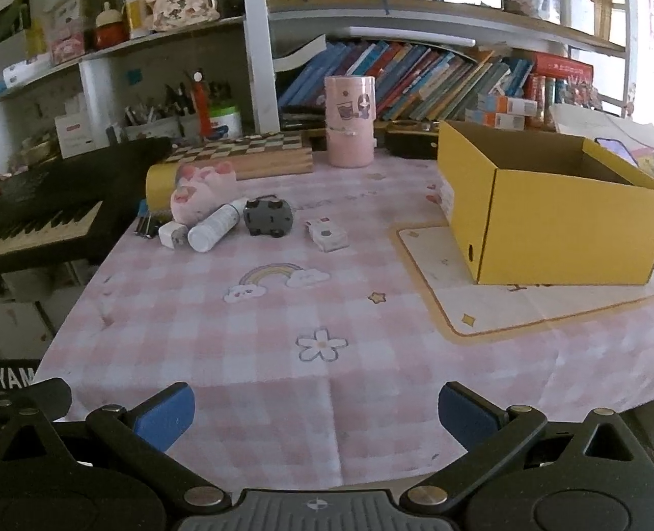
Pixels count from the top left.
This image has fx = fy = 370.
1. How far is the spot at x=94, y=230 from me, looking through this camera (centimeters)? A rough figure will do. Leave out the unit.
49
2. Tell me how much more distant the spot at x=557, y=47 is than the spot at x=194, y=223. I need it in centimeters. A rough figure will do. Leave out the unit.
45
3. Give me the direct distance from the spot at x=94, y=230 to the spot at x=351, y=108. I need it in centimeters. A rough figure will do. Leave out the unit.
45
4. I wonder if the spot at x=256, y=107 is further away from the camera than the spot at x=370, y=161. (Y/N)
Y
